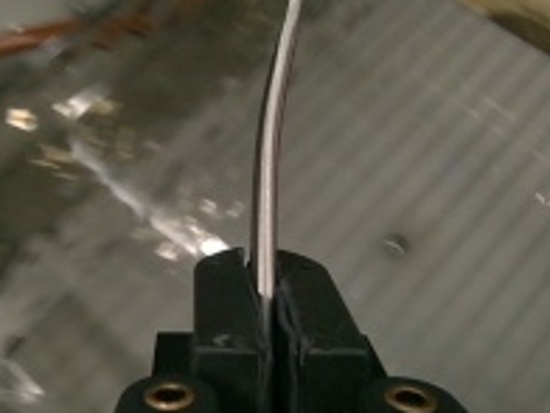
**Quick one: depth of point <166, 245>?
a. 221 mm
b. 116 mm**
a.

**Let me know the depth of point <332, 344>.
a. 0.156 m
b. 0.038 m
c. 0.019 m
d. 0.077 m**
d.

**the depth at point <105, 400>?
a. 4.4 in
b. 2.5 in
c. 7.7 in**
c.

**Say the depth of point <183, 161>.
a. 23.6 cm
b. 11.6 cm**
a.

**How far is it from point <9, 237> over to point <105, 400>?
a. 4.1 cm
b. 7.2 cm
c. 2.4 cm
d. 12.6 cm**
b.

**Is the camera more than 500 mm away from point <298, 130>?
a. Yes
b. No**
b.

